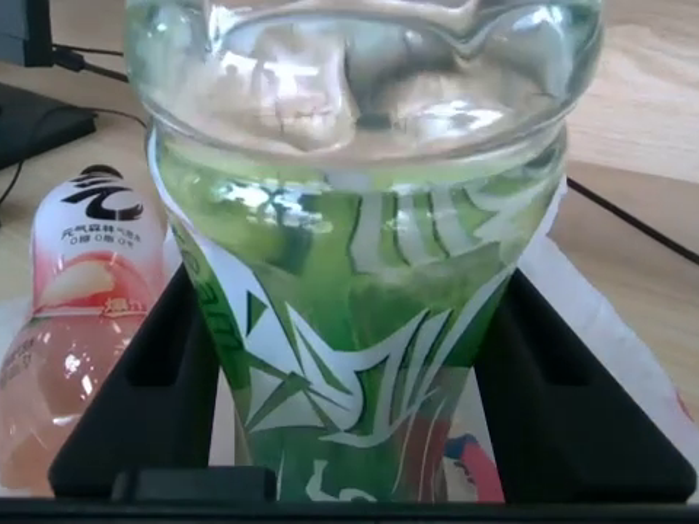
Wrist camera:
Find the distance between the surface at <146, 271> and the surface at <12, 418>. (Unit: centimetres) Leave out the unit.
7.5

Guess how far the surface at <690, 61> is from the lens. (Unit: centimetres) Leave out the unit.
34.7

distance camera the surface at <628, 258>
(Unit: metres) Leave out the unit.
0.307

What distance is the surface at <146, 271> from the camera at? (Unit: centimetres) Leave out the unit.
19.8

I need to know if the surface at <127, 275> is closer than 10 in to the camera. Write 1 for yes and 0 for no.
1

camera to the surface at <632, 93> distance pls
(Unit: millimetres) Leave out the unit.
371

